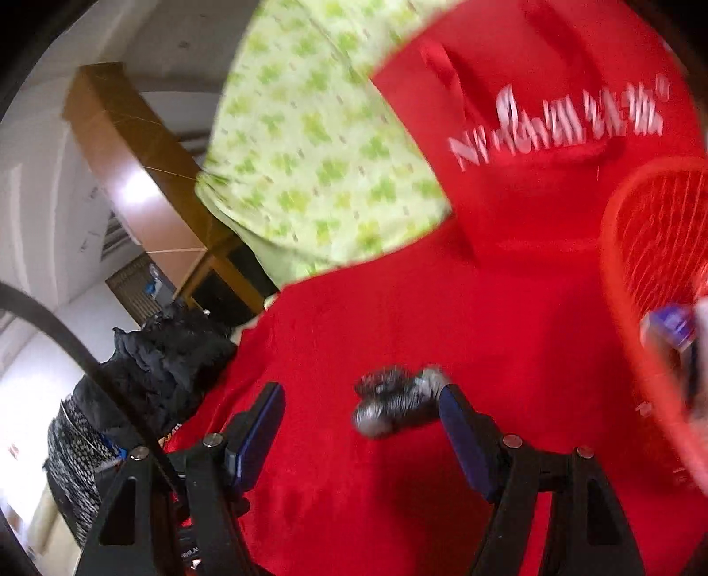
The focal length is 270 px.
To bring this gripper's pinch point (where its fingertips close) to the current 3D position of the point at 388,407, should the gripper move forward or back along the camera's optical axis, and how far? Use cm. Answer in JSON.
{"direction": "forward", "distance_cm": 12.5}

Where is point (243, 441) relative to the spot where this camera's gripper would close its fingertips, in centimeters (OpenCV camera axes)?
(-3.9, 0.6, -5.2)

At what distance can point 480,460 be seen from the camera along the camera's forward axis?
72 millimetres

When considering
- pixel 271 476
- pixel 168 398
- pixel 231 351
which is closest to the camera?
pixel 271 476

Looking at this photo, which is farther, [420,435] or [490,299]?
[490,299]

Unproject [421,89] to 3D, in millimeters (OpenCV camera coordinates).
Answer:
(71, -253, 226)

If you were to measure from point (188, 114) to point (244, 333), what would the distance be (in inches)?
120.81

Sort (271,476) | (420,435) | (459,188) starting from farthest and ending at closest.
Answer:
(271,476) > (459,188) > (420,435)

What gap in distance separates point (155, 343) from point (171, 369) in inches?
6.53

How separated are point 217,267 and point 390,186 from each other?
79.7 cm

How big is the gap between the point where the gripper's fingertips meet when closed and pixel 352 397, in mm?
267

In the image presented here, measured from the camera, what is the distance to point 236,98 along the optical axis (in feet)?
2.719

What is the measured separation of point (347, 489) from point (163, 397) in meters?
0.786

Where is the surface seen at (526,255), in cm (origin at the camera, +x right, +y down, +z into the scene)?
(21.5, -7.3, 29.6)

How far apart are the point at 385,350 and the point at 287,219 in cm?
80.5

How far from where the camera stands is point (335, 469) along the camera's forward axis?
0.954 ft

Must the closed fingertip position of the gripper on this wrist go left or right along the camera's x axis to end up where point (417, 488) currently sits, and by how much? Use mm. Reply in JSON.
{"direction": "right", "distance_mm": 53}

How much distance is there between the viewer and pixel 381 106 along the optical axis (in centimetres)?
72.9

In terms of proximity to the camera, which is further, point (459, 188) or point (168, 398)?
point (168, 398)

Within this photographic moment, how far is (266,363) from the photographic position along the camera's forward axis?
752 mm

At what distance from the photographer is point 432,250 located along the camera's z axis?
1.924 feet

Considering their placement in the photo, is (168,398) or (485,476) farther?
(168,398)

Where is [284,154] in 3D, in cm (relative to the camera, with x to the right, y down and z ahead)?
(-29.6, -63.5, 93.5)

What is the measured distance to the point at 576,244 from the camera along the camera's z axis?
0.224 metres

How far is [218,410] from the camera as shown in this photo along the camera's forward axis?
66.5 cm

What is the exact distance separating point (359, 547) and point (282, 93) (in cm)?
129.0

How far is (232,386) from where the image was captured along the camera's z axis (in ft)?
2.413
